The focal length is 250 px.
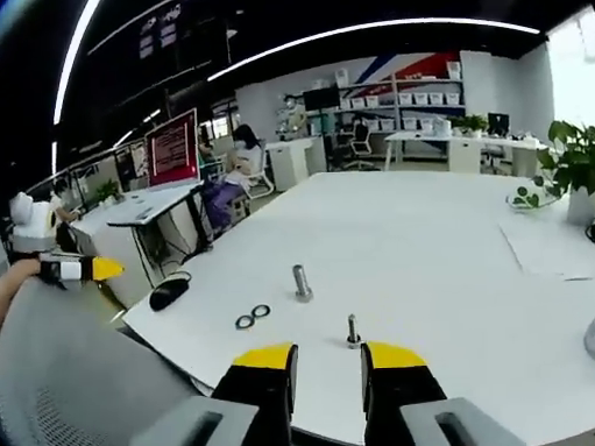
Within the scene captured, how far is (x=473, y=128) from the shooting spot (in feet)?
8.05

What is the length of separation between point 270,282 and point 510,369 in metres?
0.46

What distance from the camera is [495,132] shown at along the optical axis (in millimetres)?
2461

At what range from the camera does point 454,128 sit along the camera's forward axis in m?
2.69

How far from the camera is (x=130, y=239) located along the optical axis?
5.662 feet

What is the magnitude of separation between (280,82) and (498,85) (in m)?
4.99

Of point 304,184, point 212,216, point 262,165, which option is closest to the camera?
point 304,184

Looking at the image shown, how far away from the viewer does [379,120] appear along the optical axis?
4782 millimetres

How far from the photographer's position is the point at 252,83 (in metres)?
5.46

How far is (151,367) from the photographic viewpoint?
0.30 metres

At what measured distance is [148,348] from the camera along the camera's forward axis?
371mm

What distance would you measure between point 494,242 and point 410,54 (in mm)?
5391

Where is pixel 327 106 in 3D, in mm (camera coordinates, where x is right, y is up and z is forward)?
(460, 1912, 3681)

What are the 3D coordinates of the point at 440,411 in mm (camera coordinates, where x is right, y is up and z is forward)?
(40, -54, 45)

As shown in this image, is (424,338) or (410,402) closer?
(410,402)

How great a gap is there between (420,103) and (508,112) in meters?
1.96

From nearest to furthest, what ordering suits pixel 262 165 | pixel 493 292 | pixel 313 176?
pixel 493 292 < pixel 313 176 < pixel 262 165

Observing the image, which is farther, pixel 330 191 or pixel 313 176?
pixel 313 176

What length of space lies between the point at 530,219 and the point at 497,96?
5.02 m

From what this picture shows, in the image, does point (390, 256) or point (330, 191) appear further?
point (330, 191)

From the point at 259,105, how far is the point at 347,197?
18.542ft

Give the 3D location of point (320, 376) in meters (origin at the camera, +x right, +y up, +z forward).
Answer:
(0.026, -0.199, 0.273)

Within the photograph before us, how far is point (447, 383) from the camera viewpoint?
0.21 metres
